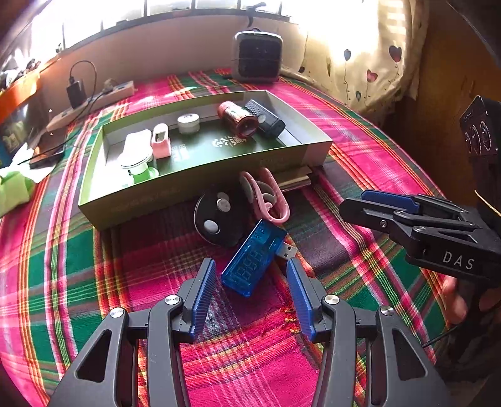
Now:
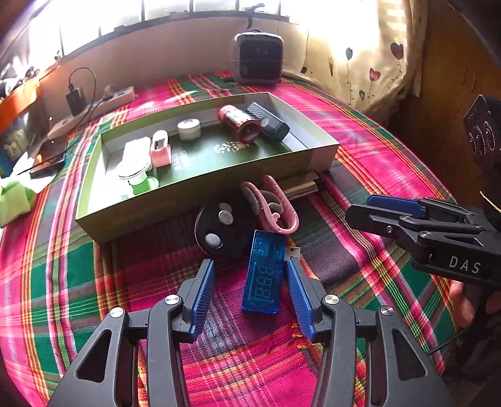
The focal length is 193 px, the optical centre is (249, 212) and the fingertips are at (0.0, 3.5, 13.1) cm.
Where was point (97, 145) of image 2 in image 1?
[99, 137]
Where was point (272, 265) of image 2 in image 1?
[267, 254]
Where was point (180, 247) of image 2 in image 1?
[179, 234]
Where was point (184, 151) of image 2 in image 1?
[183, 144]
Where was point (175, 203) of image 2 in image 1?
[174, 192]
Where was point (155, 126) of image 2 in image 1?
[156, 119]
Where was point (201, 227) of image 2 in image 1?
[199, 214]
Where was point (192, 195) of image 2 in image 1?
[191, 184]
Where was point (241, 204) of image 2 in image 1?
[237, 193]
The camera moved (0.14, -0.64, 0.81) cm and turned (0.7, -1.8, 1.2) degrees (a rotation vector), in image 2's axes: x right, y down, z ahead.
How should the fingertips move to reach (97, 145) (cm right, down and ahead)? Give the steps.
Same point in image 1: (99, 137)
Lens distortion: too large to triangulate
Estimated depth ≈ 16.3 cm
Right of the camera ≈ -17.7 cm
Down from the camera ≈ -7.9 cm
From the fingertips = (right, down, depth) - fingertips = (-17.7, -7.9, 16.3) - (0.0, 3.5, 13.1) = (-17.7, -11.4, 3.2) cm
If I closed now, would that point be between the fingertips? no
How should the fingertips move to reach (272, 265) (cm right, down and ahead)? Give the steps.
Same point in image 1: (267, 254)
Lens distortion: too large to triangulate
Estimated depth ≈ 11.6 cm
Right of the camera = (x - centre x) · depth / focal length = (272 - 249) · 11.6 / 193 = 1.4 cm
Down from the camera = (y - centre y) · depth / focal length = (265 - 212) · 11.6 / 193 = 3.2 cm
From the fingertips = (right, down, depth) - fingertips = (1.4, 3.2, 11.6) - (0.0, 3.5, 13.1) = (1.4, -0.3, -1.5) cm
If I closed now, would that point be between the fingertips? yes
